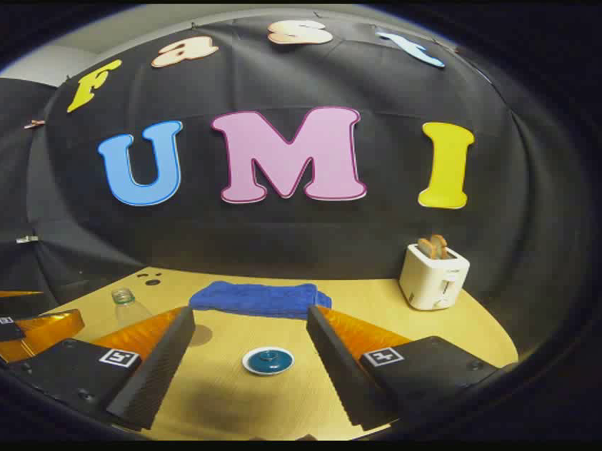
- point (140, 177) depth (from camera): 0.53 m
- the teacup lid at (268, 360) vs point (251, 335) farther: point (251, 335)
- depth to the blue cloth at (256, 298): 0.55 m
- the teacup lid at (268, 360) to point (251, 335) straight line: 0.11 m
- depth excess of point (256, 245) over point (211, 146): 0.12 m
